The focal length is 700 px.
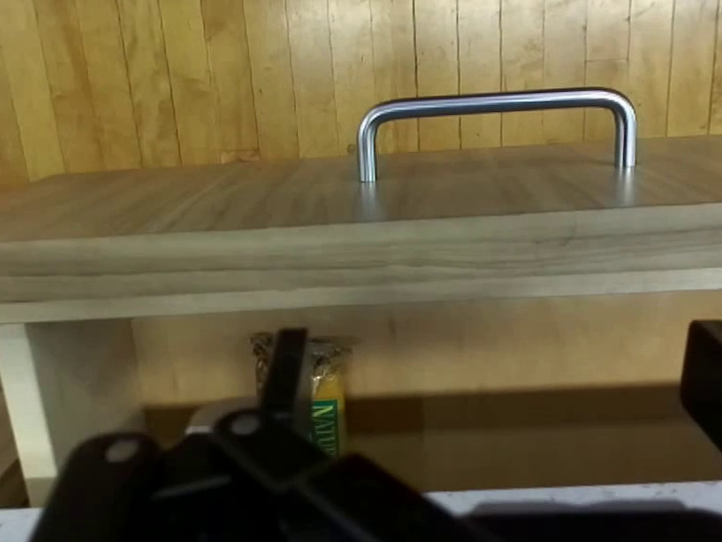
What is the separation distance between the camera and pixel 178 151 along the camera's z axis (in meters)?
1.073

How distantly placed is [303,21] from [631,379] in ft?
2.726

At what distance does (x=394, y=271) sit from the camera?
208 millimetres

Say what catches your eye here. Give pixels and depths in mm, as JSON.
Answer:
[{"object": "yellow wrapped bar", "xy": [329, 406], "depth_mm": 323}, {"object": "drawer", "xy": [417, 268], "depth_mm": 207}]

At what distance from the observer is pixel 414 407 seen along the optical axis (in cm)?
33.3

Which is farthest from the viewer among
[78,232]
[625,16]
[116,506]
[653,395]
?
[625,16]

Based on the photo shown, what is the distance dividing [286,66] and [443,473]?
81.8 centimetres

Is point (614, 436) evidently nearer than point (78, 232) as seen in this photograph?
No

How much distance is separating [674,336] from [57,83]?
0.993 m

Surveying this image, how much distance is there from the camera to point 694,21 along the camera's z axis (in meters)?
0.974

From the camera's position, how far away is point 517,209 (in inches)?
8.28

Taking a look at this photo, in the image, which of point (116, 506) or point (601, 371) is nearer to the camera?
point (116, 506)

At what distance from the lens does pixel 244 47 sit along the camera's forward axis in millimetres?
1026

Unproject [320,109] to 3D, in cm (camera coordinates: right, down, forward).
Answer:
(-6.0, -24.0, 104.6)

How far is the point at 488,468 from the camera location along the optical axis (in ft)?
1.089

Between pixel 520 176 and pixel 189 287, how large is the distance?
0.131m

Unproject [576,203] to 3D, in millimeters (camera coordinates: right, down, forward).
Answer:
(65, -21, 213)

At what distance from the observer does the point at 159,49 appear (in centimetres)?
103.1
